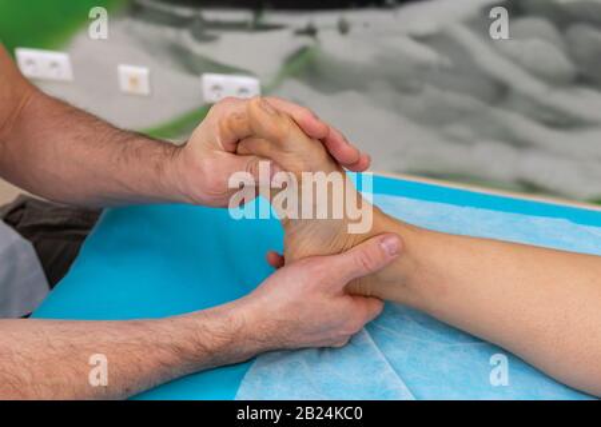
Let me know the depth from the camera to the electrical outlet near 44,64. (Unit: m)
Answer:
2.34 metres
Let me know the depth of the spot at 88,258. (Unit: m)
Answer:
1.64 metres
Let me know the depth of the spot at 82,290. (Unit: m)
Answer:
1.57 metres
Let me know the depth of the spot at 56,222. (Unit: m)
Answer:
1.89 metres
